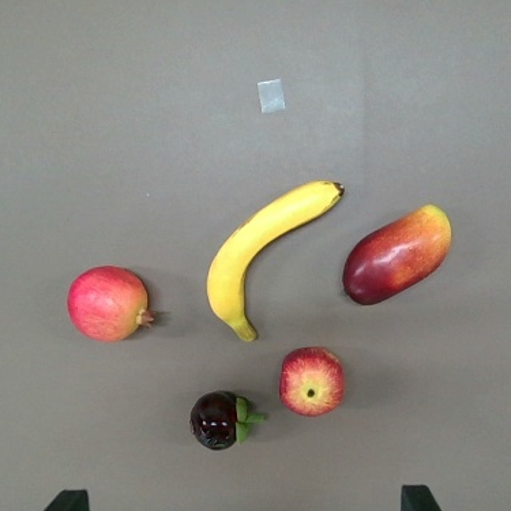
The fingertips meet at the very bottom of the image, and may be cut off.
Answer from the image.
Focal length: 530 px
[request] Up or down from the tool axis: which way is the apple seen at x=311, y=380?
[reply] down
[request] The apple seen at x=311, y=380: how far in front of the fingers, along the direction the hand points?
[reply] 14.2 inches
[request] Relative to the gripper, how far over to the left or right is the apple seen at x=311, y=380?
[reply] 1.5 inches right
